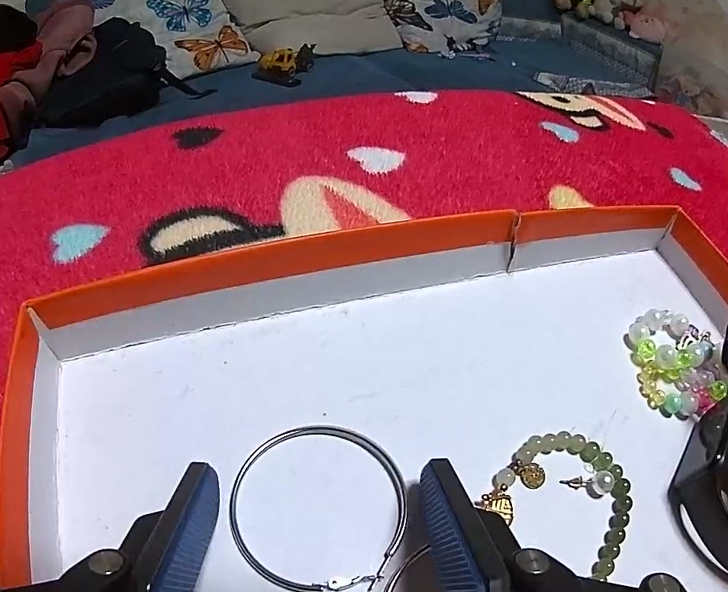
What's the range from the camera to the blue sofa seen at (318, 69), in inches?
50.2 inches
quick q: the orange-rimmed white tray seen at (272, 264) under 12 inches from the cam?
yes
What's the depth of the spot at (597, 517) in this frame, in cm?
12.3 centimeters
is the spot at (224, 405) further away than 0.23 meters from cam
no
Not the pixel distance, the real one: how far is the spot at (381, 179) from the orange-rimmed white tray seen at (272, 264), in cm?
11.0 centimeters
